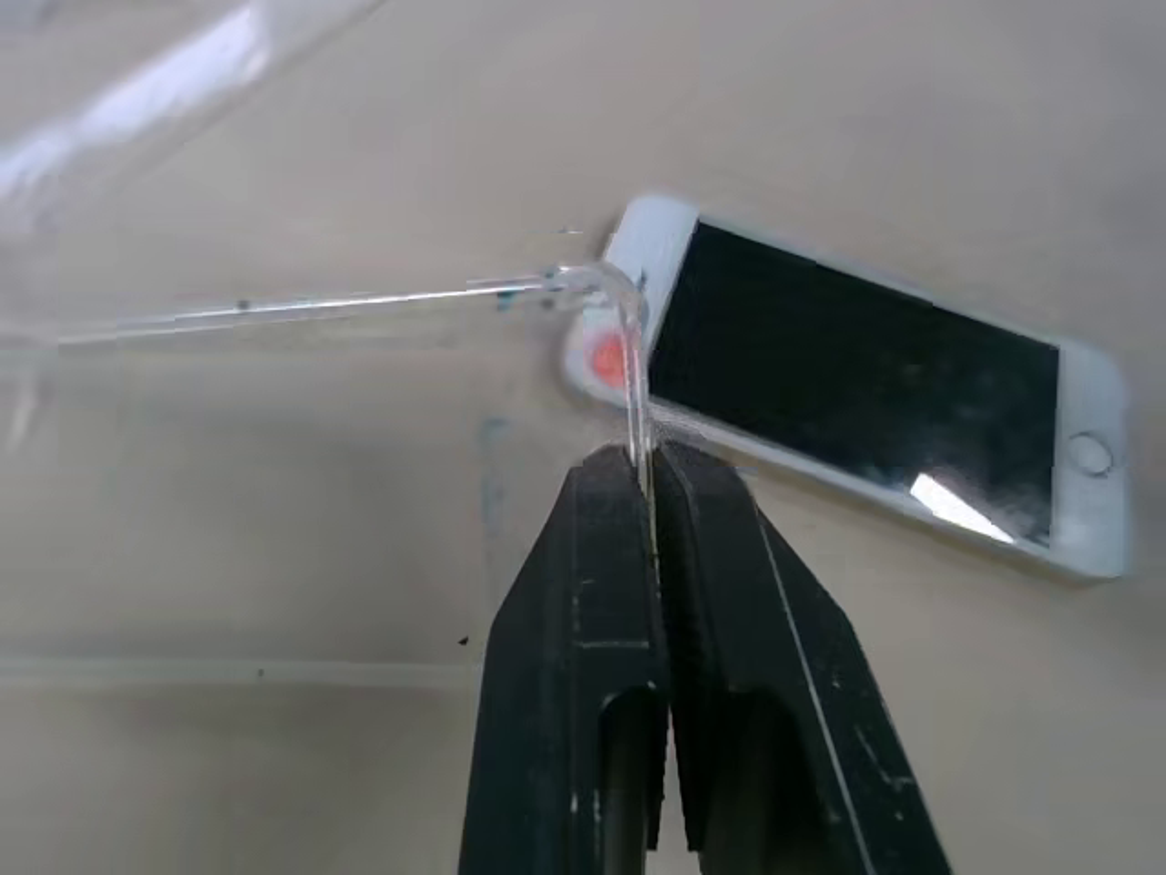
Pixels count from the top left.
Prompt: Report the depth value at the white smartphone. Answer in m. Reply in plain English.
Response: 0.152 meters from the camera.

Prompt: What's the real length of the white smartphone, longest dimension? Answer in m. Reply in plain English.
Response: Maybe 0.108 meters.

